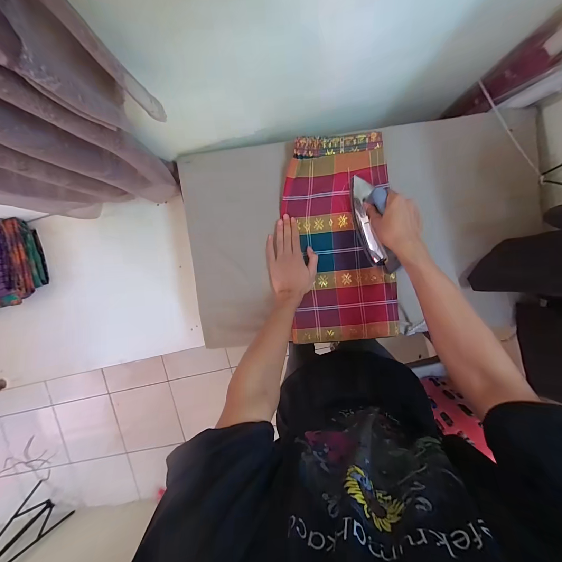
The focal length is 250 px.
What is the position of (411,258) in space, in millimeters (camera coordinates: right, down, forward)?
(217, -38, 421)

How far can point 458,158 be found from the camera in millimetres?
584

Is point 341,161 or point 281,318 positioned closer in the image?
point 281,318

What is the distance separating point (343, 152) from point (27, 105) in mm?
524

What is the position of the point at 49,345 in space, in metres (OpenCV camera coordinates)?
(-0.840, 0.235, 0.921)

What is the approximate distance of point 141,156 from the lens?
52.7 cm

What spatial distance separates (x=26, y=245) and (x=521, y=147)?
1355 millimetres

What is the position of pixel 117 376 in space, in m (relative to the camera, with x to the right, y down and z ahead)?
(-1.172, 0.684, 1.819)

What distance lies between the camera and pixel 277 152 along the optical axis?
1.971ft

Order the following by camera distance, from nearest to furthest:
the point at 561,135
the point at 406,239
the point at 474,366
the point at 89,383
the point at 474,366 < the point at 406,239 < the point at 561,135 < the point at 89,383

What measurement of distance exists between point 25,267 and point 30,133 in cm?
62.0

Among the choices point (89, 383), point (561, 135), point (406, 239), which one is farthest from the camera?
point (89, 383)

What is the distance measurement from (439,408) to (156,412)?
1774mm

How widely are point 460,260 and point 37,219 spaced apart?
122.7 cm

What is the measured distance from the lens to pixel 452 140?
57.4 centimetres

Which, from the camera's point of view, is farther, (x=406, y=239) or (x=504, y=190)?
(x=504, y=190)

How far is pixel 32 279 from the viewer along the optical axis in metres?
0.799

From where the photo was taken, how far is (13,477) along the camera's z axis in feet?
5.901

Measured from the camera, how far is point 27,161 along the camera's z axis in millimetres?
428

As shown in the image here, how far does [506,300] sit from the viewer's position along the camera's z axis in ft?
1.950

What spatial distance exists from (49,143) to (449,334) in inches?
26.67

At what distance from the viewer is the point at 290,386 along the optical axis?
589mm

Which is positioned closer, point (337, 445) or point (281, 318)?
point (337, 445)
